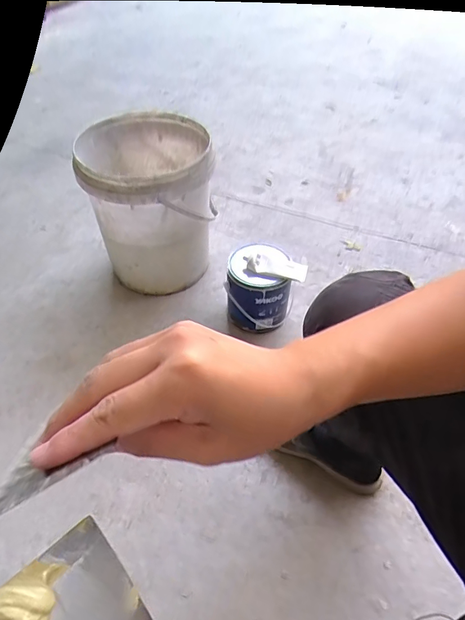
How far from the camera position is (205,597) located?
66.2cm

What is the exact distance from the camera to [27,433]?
0.847m

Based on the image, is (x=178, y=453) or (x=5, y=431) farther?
(x=5, y=431)

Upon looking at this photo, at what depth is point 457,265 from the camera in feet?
4.114

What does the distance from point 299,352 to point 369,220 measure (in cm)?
117.6

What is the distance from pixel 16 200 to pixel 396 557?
1396 mm

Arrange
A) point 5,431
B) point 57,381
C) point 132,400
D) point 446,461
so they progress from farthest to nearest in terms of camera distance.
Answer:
1. point 57,381
2. point 5,431
3. point 446,461
4. point 132,400

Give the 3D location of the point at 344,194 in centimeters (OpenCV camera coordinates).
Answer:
(38.5, -39.5, 145.5)

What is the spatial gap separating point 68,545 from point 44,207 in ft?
4.268

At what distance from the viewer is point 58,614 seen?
204 millimetres

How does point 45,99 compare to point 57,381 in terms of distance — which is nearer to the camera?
point 57,381

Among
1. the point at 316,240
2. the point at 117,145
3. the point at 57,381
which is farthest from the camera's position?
the point at 316,240

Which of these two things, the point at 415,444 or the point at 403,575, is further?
the point at 403,575

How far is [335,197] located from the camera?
1452mm

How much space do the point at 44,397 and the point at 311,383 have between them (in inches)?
31.44

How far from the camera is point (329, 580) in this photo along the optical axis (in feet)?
2.215

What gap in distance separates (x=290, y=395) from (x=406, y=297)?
0.156m

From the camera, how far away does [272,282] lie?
0.919m

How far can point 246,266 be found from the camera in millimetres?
932

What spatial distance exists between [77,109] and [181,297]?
1164 millimetres

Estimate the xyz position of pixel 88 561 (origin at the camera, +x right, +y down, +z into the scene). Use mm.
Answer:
(-77, 133, 225)

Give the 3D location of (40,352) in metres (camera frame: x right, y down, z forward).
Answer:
(-0.443, 0.098, 0.978)

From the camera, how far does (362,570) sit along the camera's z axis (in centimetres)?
68.5
